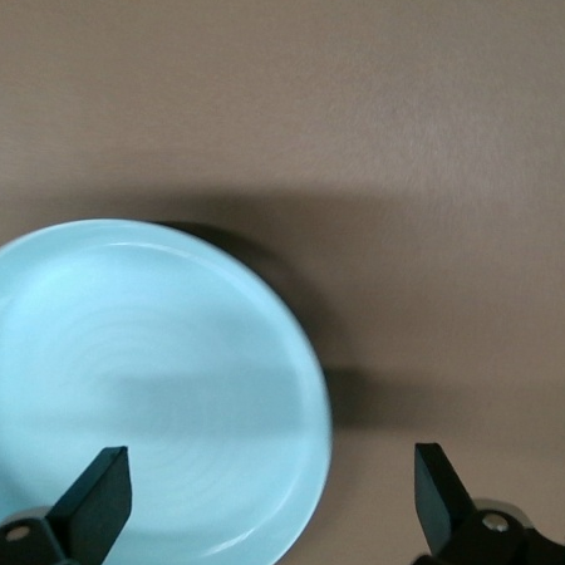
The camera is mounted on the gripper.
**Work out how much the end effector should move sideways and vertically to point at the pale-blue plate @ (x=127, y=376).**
Jog 2.8 inches to the left and 0.2 inches up.

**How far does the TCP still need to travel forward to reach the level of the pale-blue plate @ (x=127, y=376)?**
Something like 2.5 inches.

